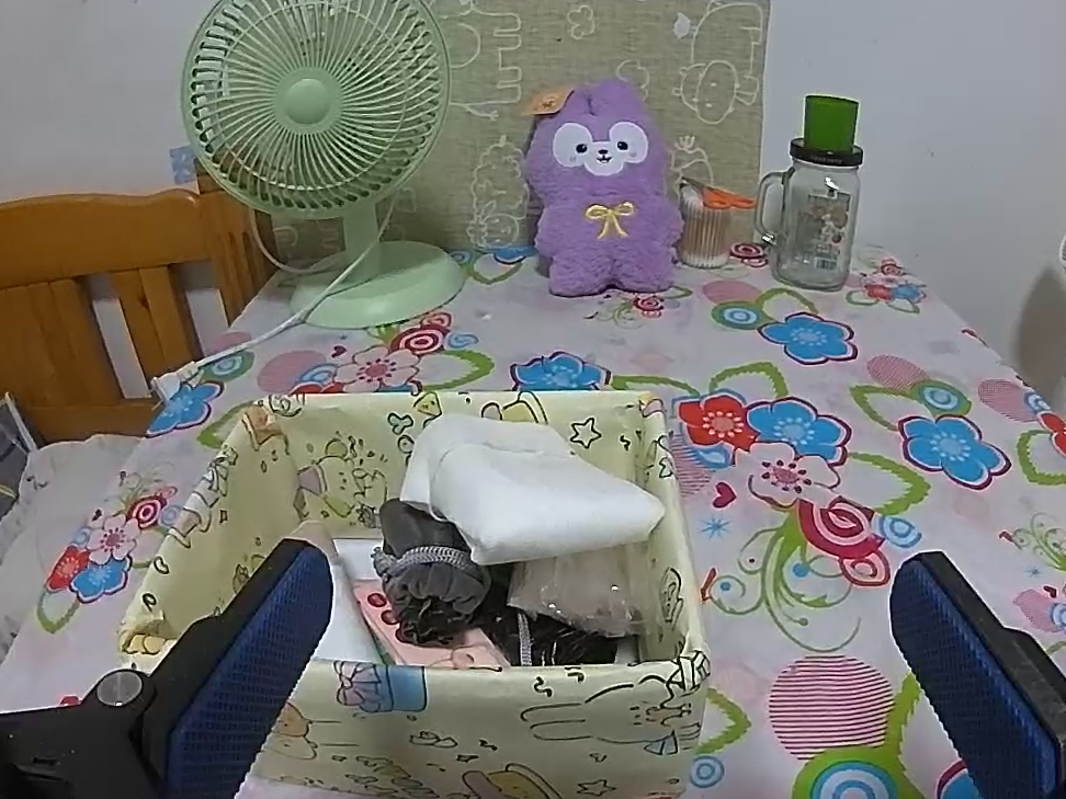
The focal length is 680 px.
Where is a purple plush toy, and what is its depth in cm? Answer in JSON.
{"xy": [597, 159], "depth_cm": 62.1}
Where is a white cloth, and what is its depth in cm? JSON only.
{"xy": [66, 480], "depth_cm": 51.3}
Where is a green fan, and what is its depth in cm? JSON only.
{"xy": [316, 70], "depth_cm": 43.5}
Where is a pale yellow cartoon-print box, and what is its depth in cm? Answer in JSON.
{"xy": [559, 732], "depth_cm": 18.7}
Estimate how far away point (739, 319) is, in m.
0.596
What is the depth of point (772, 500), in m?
0.382
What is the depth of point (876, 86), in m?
0.699
